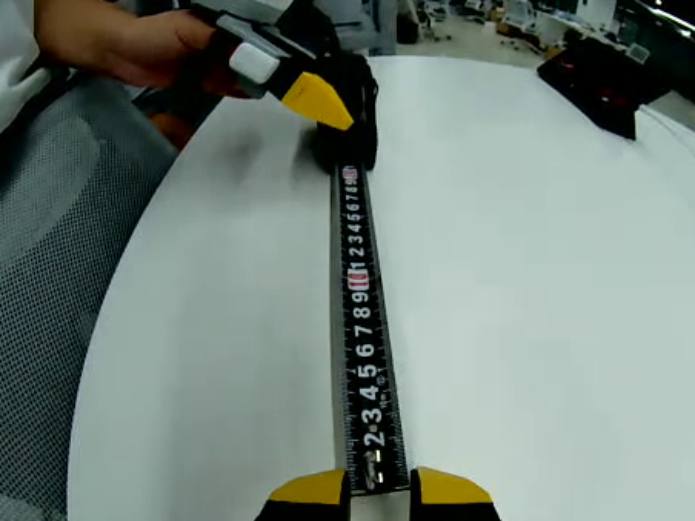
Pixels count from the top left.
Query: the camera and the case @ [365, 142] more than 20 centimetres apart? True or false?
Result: true
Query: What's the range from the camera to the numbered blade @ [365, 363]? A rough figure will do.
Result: about 13 centimetres
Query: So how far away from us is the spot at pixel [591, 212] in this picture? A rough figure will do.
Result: about 21 centimetres
